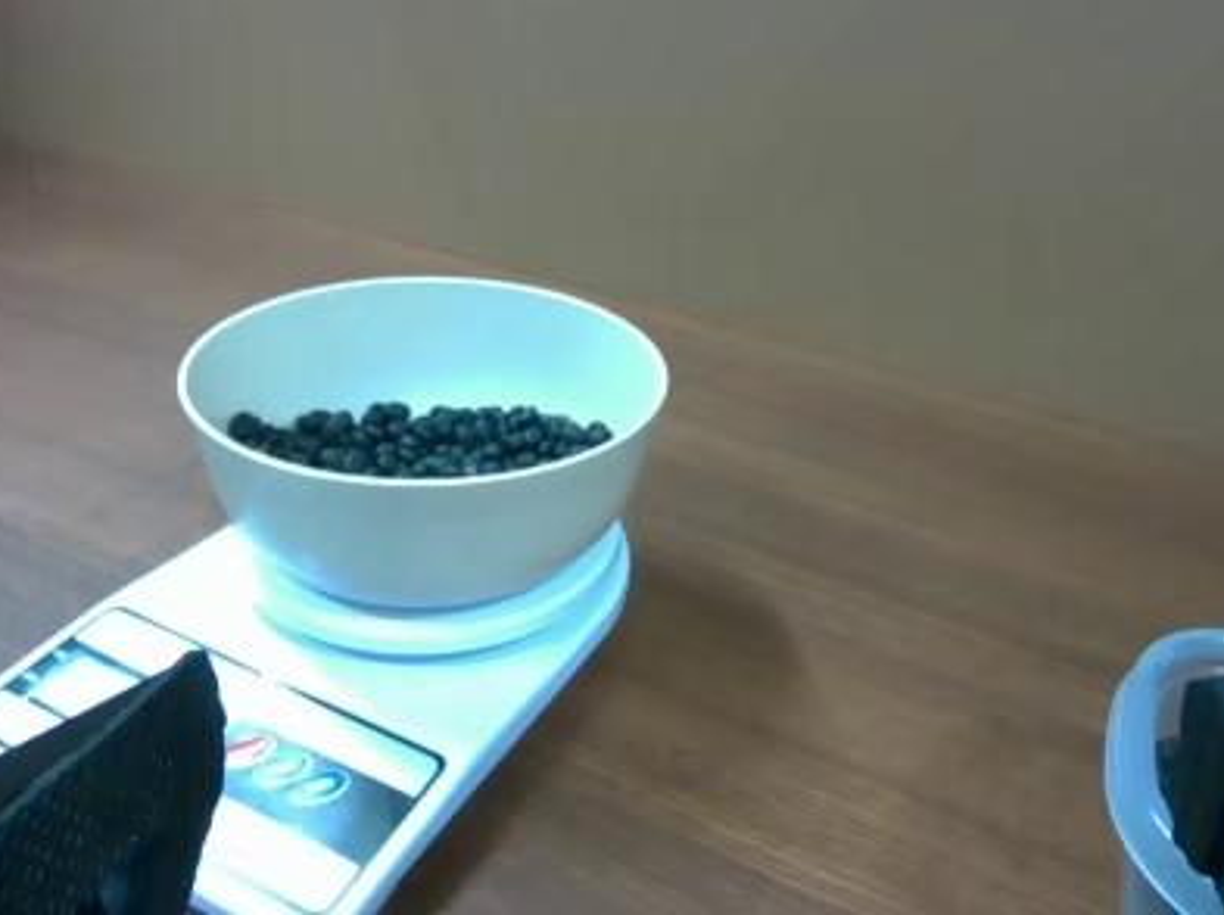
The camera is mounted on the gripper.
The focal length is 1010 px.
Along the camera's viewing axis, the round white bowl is 43.4 cm out.
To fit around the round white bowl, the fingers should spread 13.3 cm.
